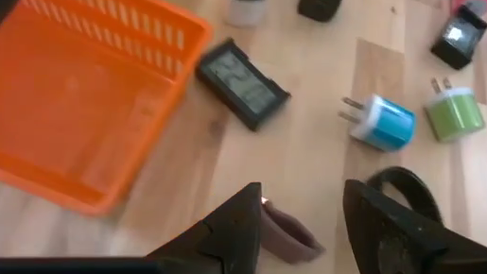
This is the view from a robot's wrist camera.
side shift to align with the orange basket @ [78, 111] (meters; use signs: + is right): -0.134
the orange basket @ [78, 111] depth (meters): 0.187
